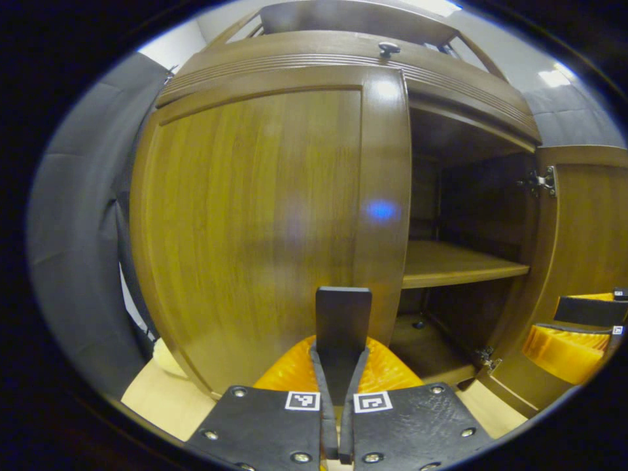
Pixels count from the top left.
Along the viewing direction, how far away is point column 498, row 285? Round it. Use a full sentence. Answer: The distance between the lens and point column 498, row 285 is 11 inches.
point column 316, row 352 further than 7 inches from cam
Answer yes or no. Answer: No.
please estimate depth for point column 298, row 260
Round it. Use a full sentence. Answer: Seen from the camera, point column 298, row 260 lies at a depth of 7 inches.
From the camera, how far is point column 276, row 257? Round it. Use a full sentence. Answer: From where the picture was taken, point column 276, row 257 is about 7 inches away.
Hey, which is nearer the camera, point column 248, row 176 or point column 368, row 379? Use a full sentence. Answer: The nearer to the camera, of point column 248, row 176 and point column 368, row 379, is point column 368, row 379.
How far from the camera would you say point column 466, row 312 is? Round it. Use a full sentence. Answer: Point column 466, row 312 sits 14 inches from the camera.
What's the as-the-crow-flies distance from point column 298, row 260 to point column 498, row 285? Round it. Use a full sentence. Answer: The Euclidean distance from point column 298, row 260 to point column 498, row 285 measures 15 inches.
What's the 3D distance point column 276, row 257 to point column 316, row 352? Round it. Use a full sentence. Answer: In the real scene, point column 276, row 257 and point column 316, row 352 are separated by 4 inches, point to point.
